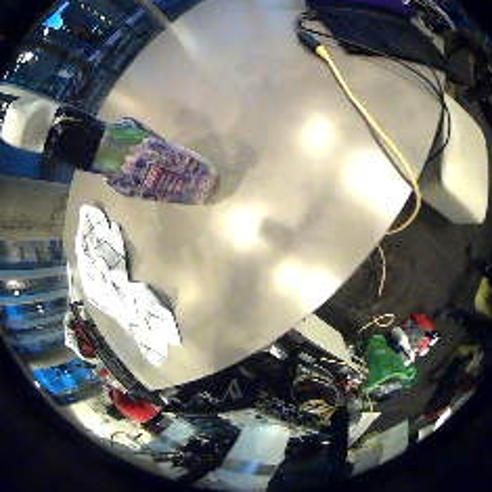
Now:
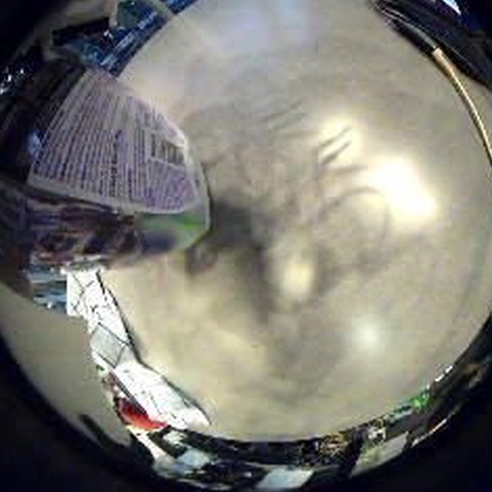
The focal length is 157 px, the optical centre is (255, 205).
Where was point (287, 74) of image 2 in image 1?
[225, 83]
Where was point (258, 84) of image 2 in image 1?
[212, 89]
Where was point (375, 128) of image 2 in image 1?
[256, 101]
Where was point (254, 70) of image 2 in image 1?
[212, 81]
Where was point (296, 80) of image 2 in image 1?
[228, 85]
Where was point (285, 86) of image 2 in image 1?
[223, 89]
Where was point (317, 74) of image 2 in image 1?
[238, 81]
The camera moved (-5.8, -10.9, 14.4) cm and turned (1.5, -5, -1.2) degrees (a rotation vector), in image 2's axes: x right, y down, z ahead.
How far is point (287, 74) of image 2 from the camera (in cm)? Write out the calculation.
Same point in image 1: (225, 83)
Lens distortion: too large to triangulate
Depth ≈ 11.0 cm
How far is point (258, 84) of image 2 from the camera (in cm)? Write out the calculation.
Same point in image 1: (212, 89)
Lens distortion: too large to triangulate
Depth ≈ 11.9 cm
